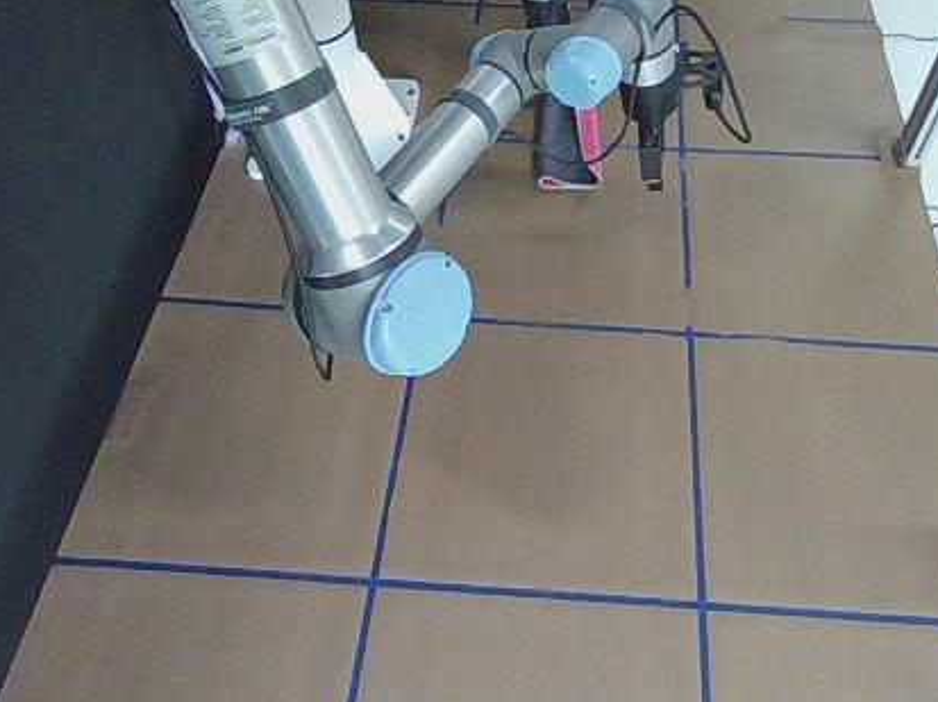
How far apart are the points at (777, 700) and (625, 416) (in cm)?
39.9
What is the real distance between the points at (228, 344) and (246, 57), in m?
0.666
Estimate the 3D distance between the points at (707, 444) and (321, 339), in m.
0.562
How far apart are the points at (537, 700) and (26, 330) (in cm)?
79.4
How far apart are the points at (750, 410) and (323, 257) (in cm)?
67.3
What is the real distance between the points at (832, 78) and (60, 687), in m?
1.550
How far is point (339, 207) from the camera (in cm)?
70.9
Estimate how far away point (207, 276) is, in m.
1.298
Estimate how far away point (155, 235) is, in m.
1.442
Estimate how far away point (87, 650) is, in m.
0.979
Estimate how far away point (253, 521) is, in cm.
106.8
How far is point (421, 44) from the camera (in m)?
1.637
